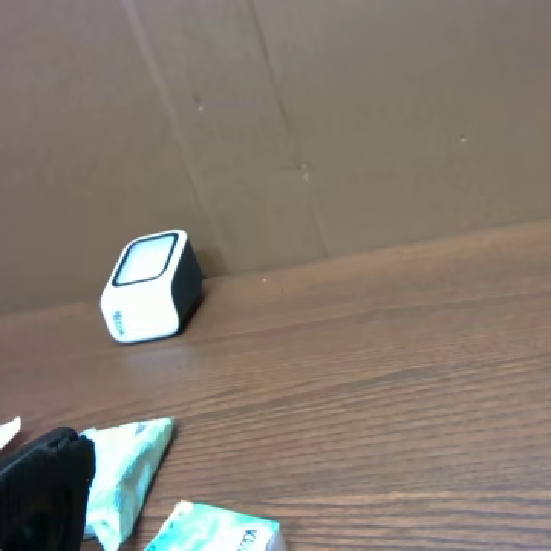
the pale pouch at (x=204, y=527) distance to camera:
11.0 inches
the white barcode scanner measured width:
4.7 inches
